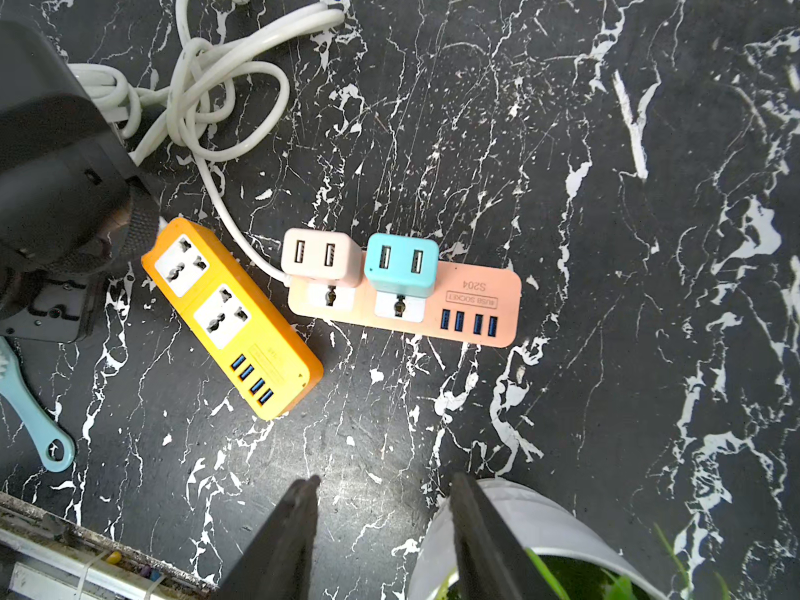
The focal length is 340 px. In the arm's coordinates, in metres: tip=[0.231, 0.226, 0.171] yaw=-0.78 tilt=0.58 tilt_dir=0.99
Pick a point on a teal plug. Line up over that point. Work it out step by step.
Teal plug: at (400, 259)
Where the gripper would land: (414, 399)
Error right in the image: about -0.004 m
Error up in the image: about 0.083 m
Image right, in the arm's axes = (cos(yaw), sin(yaw)) = (cos(-0.78), sin(-0.78)) = (0.711, -0.703)
Image up, in the arm's axes = (-sin(yaw), cos(yaw)) = (0.703, 0.711)
Move = error right * image right + error up * image up = -0.004 * (0.711, -0.703) + 0.083 * (0.703, 0.711) = (0.056, 0.062) m
Target = tip + move = (0.231, 0.226) + (0.056, 0.062) = (0.287, 0.288) m
Length of the move = sqrt(0.056^2 + 0.062^2) = 0.084 m
Already lined up (within 0.02 m)? 0.084 >= 0.02, so no
